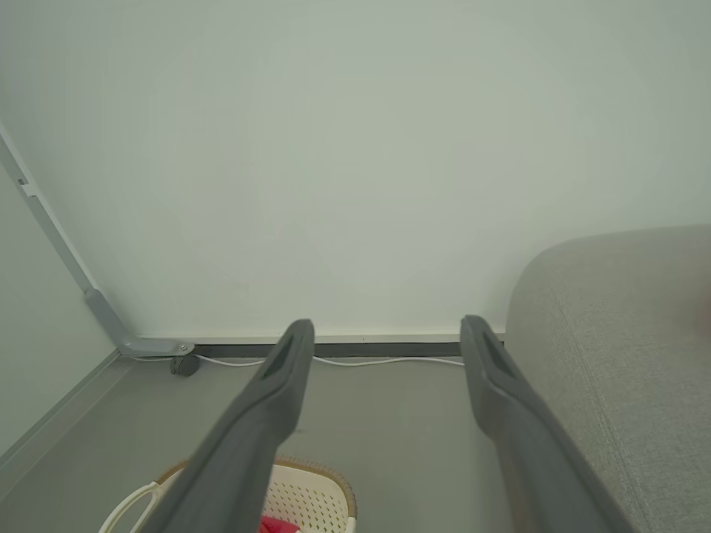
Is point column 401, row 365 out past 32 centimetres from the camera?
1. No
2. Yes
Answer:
2.
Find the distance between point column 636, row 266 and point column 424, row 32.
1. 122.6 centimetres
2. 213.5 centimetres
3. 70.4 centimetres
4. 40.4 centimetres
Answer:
4.
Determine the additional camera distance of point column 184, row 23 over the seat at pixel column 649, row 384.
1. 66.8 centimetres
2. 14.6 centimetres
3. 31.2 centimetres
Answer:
3.
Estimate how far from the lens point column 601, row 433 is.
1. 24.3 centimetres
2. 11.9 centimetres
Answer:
1.
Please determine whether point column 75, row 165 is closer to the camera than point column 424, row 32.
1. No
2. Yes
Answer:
1.
